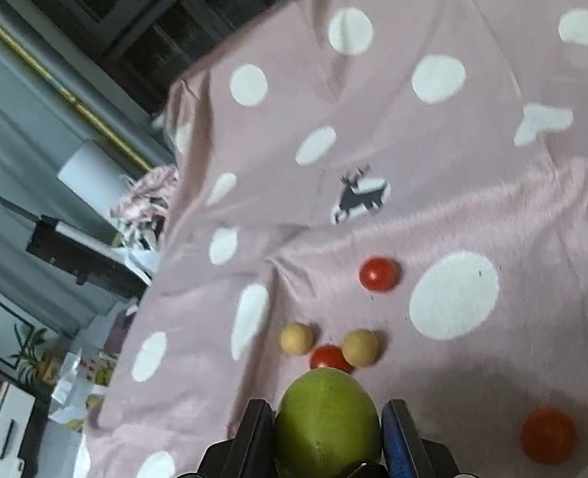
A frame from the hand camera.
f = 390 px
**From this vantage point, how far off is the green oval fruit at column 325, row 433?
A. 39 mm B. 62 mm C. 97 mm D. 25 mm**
C.

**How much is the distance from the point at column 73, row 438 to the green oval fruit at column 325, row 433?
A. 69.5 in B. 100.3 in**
A.

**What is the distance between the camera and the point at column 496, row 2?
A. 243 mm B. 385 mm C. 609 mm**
B.

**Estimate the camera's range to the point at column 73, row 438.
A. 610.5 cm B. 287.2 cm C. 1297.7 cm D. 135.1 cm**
D.

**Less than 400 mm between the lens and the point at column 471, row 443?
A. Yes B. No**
A.

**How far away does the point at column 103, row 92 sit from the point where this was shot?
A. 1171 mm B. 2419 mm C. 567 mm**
A.

